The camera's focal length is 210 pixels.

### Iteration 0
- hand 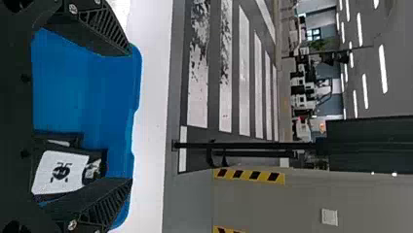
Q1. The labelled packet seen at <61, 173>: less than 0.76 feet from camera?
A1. No

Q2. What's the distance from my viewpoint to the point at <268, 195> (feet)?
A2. 7 feet


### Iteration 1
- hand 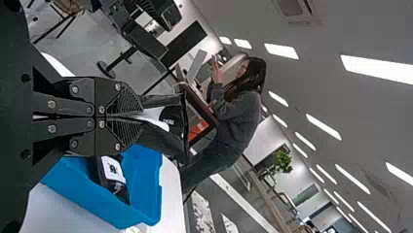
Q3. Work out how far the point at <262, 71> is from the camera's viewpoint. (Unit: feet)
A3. 5 feet

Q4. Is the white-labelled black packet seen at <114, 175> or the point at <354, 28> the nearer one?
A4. The white-labelled black packet seen at <114, 175>


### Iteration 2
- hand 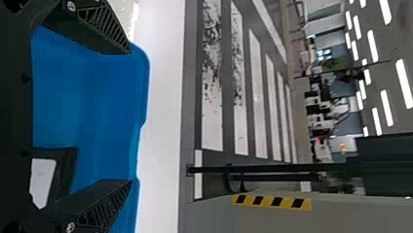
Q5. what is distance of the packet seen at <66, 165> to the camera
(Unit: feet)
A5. 1 foot

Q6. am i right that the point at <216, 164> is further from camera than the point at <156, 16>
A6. Yes

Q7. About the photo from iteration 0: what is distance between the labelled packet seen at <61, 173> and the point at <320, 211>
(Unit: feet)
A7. 7 feet

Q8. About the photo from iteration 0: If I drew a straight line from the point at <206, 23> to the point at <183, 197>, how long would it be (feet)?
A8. 6 feet

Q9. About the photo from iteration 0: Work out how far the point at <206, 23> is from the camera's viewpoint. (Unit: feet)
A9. 8 feet

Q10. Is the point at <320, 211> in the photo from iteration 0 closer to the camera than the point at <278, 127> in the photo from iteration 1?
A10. Yes

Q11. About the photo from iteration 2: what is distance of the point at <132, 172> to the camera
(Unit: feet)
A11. 1 foot

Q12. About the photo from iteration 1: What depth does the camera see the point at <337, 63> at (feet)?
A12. 10 feet

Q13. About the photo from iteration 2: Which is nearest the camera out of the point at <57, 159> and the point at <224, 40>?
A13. The point at <57, 159>

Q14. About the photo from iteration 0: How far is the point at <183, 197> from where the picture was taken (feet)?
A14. 6 feet

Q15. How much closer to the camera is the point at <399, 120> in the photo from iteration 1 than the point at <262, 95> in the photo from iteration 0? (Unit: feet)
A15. 6 feet

